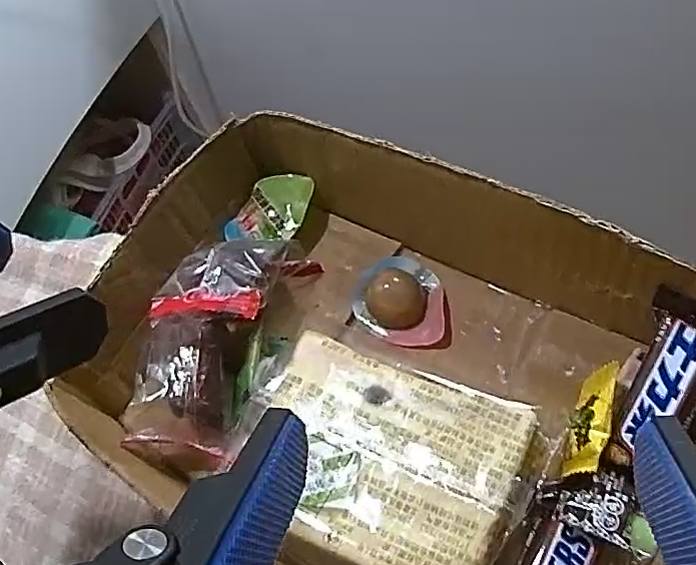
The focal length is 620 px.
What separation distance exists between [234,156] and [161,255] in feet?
0.20

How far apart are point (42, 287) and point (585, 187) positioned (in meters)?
0.67

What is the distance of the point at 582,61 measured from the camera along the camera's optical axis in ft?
1.96

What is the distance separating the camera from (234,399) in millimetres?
264

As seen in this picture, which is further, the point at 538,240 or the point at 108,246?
the point at 108,246

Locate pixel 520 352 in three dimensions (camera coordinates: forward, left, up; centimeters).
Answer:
(25.7, -7.3, -3.0)

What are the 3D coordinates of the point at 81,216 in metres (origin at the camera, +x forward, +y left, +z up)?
(0.714, 0.334, 0.077)

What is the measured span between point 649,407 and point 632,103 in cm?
52.6

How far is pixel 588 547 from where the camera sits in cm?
19.4

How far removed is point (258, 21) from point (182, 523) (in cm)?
71.3

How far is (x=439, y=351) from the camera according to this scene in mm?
270

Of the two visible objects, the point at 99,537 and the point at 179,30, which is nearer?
the point at 99,537

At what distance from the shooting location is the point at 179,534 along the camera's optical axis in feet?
0.29

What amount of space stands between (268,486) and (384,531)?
0.12 m

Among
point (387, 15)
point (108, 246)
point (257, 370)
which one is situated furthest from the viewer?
point (387, 15)

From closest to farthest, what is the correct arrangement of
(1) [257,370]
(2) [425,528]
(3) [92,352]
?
1. (3) [92,352]
2. (2) [425,528]
3. (1) [257,370]

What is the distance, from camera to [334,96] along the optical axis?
778 millimetres

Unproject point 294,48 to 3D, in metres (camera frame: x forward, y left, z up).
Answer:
(0.723, 0.073, 0.285)

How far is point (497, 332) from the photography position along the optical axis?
0.27 m

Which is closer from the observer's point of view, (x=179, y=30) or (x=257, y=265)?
(x=257, y=265)

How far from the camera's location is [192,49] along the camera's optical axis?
0.78 metres

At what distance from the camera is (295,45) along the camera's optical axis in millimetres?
720

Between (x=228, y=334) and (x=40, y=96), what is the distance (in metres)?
0.48
